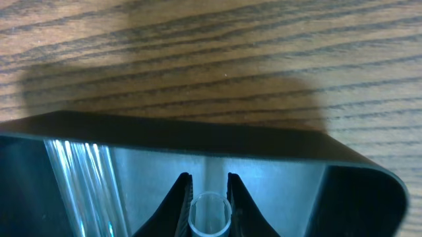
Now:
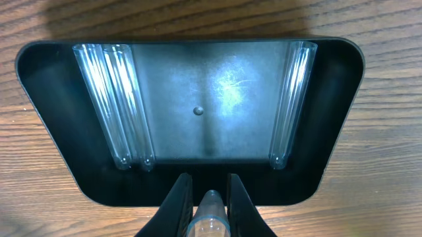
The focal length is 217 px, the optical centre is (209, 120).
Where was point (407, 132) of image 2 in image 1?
out of view
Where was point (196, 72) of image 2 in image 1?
[187, 163]
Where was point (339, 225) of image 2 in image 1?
out of view
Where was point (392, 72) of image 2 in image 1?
out of view
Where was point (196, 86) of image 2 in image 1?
hidden
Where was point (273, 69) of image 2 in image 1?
[281, 170]
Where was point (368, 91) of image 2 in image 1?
hidden
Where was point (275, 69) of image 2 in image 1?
[283, 171]
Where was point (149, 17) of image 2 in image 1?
[138, 99]
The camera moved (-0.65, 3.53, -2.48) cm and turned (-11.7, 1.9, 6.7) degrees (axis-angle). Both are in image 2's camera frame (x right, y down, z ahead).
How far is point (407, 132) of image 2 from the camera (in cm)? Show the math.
In image 1: out of view, so can't triangulate
Depth by eye: about 19.0 cm
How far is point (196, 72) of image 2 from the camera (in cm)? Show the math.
In image 1: (187, 163)
Lens distortion: small
Without the rotation = (187, 163) rotated by (11.7, -1.9, -6.7) degrees = (183, 121)
Parallax in y = 121 - 72 = 49 px
Pixels from centre = 121 - 120 = 1 px
Depth = (focal length * move down - pixels from centre * move ahead) / parallax = (217 * 3.53 - 1 * (-2.48)) / 49 = (766.01 - (-2.48)) / 49 = 768.49 / 49 = 15.7 cm
